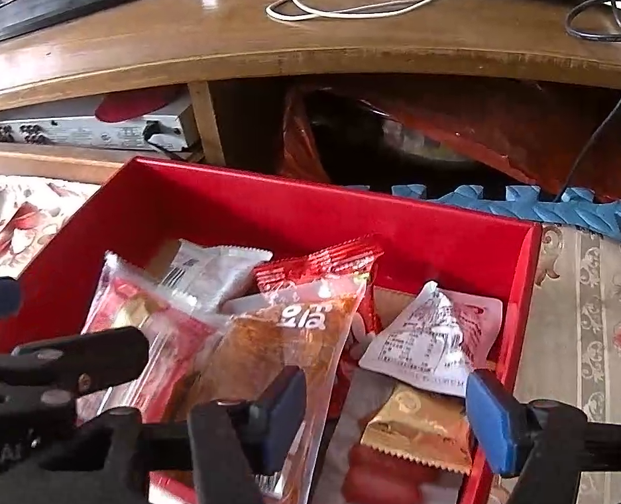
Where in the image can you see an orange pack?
(281, 348)

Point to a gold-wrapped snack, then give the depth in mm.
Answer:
(420, 430), 212 mm

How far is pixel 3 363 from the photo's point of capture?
98mm

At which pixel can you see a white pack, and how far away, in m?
(433, 341), 0.245 m

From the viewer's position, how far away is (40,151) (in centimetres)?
42.6

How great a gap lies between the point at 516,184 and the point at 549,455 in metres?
0.347

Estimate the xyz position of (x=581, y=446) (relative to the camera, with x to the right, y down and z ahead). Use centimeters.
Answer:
(4.5, 3.3, 7.0)

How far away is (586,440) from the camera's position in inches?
3.01

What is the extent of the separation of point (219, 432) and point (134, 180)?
298mm

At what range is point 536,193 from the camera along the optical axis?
357mm

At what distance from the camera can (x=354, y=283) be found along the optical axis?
270 millimetres

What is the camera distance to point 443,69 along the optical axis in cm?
27.4

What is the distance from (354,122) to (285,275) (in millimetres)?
185

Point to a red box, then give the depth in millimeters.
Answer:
(261, 202), 313 millimeters

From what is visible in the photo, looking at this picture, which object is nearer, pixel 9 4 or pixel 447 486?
pixel 447 486

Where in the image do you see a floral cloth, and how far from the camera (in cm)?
(599,321), 26.1 cm

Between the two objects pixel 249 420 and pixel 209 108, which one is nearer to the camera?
pixel 249 420

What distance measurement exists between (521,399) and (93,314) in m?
0.234

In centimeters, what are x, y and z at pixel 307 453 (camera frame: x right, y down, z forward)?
(-0.3, 9.2, 21.3)

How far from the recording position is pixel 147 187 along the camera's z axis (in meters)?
0.353

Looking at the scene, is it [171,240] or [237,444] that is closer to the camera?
[237,444]

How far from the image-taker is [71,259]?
30.6cm
